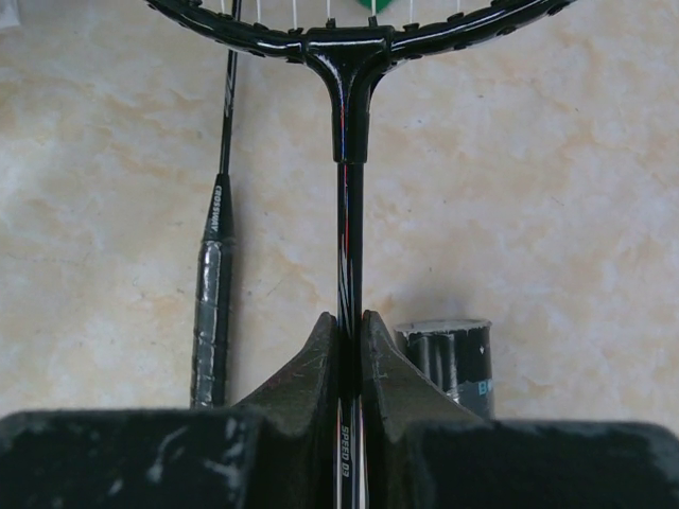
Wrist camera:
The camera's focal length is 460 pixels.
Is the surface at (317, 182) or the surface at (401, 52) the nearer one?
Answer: The surface at (401, 52)
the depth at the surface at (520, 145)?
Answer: 36.1 centimeters
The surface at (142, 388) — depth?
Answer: 34.2 centimeters
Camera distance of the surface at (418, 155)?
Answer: 35.8 centimeters
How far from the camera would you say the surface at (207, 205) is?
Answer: 35.0 centimeters
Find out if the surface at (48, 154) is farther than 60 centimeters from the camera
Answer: No
